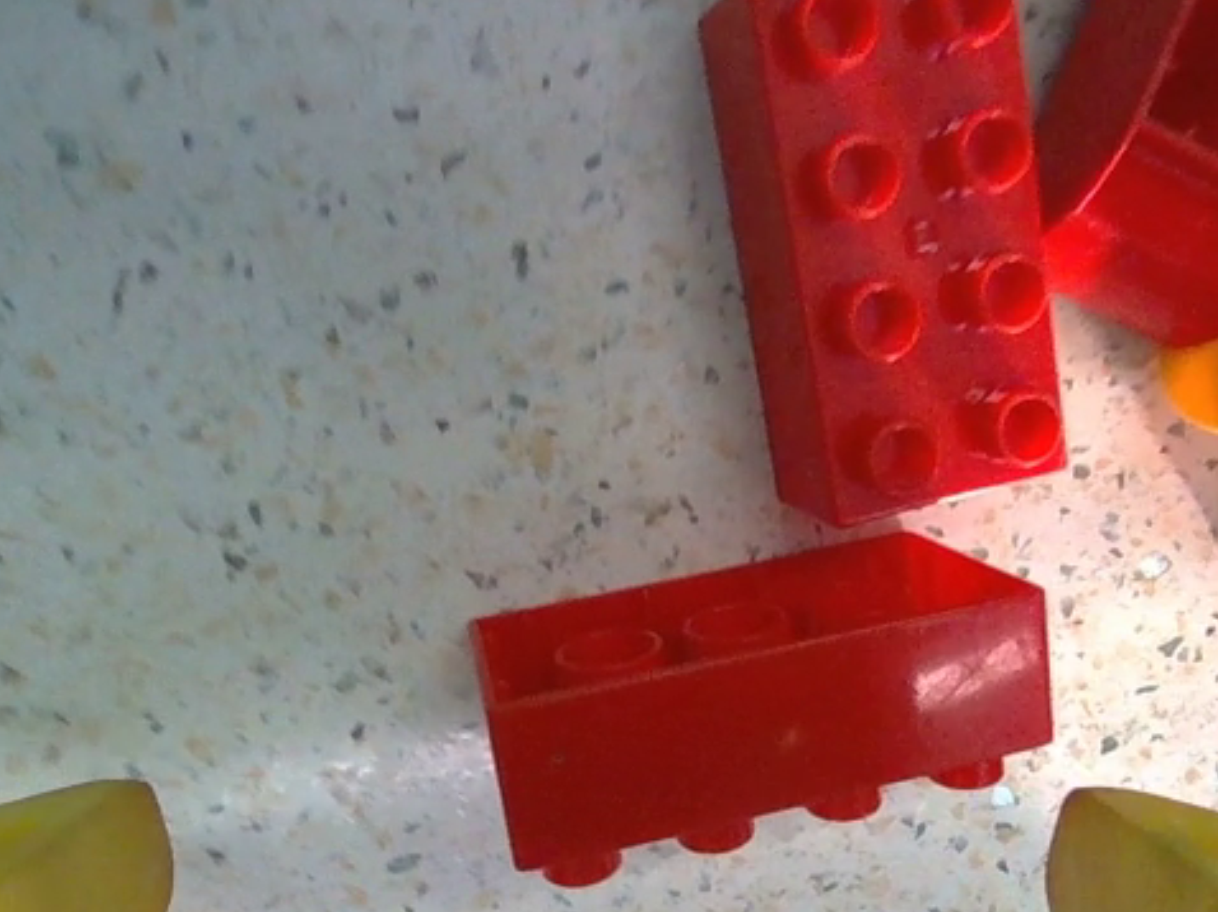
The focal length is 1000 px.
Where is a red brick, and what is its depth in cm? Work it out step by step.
Location: (758, 709)
Endpoints: (494, 759), (1045, 644)
Span in pixels = sqrt((1045 - 494)^2 + (759 - 644)^2) = 563 px
Actual span ≈ 6.3 cm
Distance from the camera = focal length * actual span / span in pixels = 1000 * 6.3 / 563 = 11.2 cm
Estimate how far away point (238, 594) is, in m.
0.12
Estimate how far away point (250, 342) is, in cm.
12.1
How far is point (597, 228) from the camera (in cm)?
12.6
